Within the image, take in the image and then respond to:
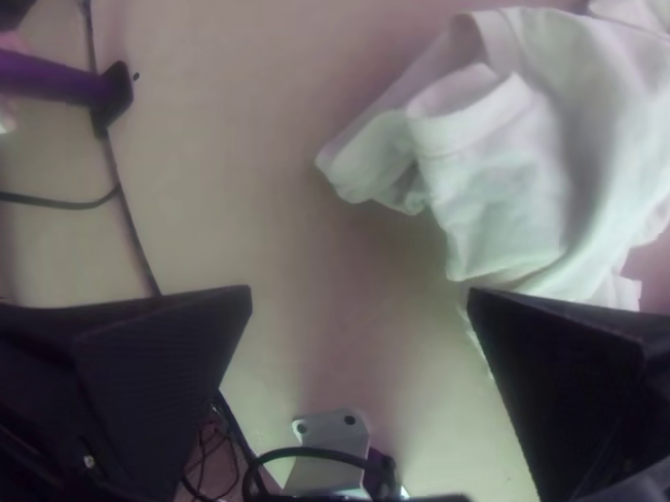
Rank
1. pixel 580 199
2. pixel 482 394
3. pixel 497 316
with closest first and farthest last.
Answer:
pixel 497 316, pixel 580 199, pixel 482 394

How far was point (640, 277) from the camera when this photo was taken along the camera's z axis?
0.175 meters

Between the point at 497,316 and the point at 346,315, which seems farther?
the point at 346,315

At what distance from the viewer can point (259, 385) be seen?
246 millimetres

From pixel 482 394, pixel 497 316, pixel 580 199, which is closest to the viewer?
pixel 497 316

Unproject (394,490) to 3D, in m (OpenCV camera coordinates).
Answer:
(0.040, 0.187, 0.224)

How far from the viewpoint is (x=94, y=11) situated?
8.81 inches

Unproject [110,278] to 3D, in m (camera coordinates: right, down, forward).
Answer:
(-0.194, 0.030, 0.261)

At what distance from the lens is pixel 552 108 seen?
11.9cm

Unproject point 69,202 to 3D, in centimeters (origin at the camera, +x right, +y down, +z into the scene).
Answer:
(-25.1, -3.5, 26.1)

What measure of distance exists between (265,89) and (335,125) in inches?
2.07

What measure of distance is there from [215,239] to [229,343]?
0.474ft

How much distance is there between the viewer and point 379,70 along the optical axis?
0.188 metres

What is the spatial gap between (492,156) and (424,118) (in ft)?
0.102

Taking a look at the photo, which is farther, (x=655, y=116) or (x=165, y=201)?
(x=165, y=201)

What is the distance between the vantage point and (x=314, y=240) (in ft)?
0.706

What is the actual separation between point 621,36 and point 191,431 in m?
0.218

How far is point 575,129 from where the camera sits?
114mm

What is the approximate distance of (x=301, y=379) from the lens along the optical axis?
23.7cm

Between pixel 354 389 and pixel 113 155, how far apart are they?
256 millimetres

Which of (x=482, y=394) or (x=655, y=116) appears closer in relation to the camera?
(x=655, y=116)

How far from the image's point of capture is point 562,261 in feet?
0.399

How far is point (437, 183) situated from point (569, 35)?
94 millimetres
